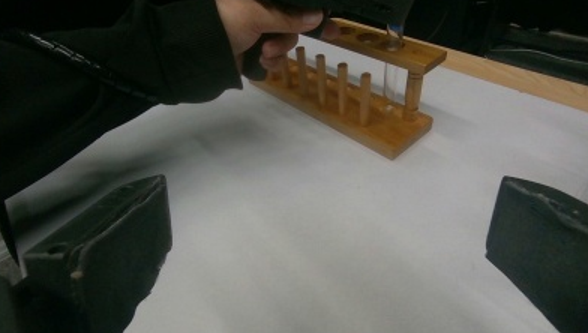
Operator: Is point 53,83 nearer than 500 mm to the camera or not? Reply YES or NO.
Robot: YES
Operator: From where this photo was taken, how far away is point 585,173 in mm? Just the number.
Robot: 279
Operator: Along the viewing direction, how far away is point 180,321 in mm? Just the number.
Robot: 220
